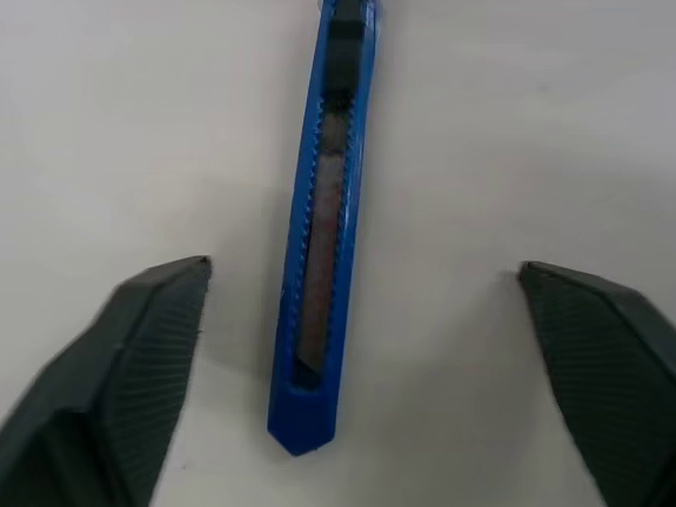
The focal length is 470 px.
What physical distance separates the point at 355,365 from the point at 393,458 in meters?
0.020

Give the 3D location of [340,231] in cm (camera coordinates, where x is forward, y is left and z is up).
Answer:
(10.1, 0.0, 0.5)

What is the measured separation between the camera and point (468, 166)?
0.359 feet

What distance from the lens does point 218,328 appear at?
0.336ft

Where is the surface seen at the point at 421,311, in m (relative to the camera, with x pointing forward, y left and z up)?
(0.101, -0.018, -0.013)

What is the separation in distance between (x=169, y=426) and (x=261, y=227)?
0.158 feet

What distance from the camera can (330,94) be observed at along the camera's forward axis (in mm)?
108

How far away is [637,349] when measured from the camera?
6.5cm

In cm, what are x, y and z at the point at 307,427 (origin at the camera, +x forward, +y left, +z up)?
(9.4, 0.6, -3.5)

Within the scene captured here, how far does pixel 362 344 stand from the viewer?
0.100 m

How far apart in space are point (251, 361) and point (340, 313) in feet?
0.074

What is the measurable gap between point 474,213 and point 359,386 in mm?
47

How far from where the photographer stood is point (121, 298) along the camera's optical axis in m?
0.072

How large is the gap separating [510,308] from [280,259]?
0.172 feet

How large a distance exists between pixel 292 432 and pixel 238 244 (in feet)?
0.142

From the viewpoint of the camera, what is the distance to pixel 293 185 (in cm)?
11.1

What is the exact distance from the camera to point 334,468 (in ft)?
0.311

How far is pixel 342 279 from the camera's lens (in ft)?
0.324
